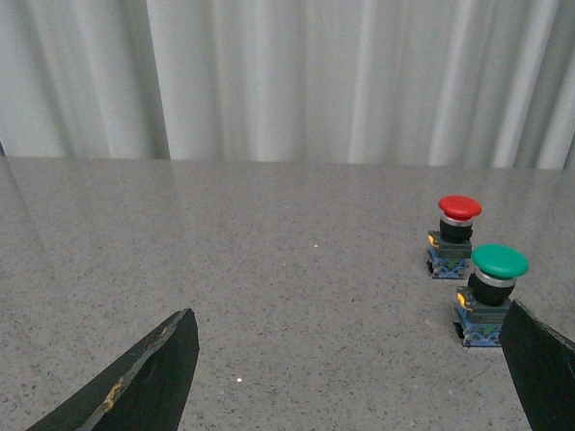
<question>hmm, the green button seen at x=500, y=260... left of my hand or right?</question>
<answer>right</answer>
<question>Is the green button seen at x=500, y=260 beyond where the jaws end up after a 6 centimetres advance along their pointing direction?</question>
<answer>yes</answer>
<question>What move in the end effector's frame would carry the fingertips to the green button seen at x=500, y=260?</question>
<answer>12.8 centimetres right; 8.2 centimetres down; 15.0 centimetres forward</answer>
